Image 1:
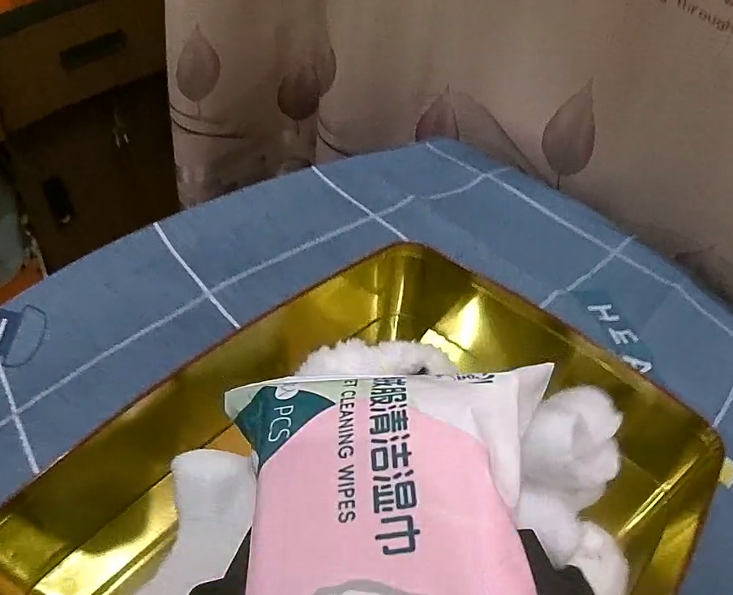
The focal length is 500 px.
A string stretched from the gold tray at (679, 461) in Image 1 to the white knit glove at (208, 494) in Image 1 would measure nineteen centimetres.
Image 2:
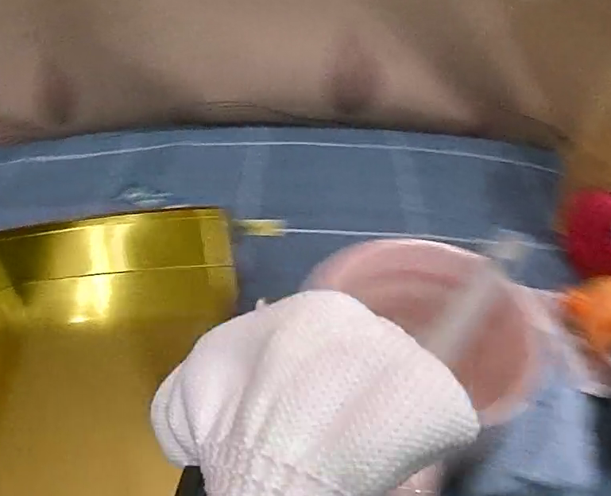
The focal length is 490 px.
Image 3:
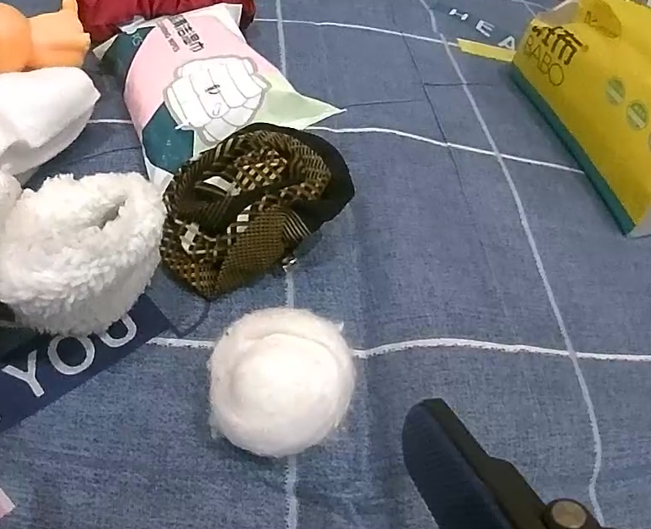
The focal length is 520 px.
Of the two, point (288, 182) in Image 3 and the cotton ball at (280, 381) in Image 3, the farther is point (288, 182) in Image 3.
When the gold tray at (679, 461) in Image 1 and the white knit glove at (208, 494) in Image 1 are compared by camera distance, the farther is the gold tray.
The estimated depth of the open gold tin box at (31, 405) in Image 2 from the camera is twenty-three centimetres.
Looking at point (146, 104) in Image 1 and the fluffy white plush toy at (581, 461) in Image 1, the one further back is point (146, 104) in Image 1.
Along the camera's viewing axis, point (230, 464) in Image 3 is fifteen centimetres out.
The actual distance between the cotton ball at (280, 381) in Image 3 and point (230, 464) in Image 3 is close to four centimetres.
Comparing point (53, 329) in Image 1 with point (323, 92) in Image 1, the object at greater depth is point (323, 92) in Image 1.
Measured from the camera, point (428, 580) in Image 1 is seven centimetres away.
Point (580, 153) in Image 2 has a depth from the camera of thirty-four centimetres.
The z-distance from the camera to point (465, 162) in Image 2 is forty-three centimetres.
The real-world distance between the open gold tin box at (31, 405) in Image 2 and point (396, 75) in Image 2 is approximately forty centimetres.
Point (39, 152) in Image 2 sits forty-four centimetres from the camera.
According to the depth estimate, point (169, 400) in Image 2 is eleven centimetres from the camera.
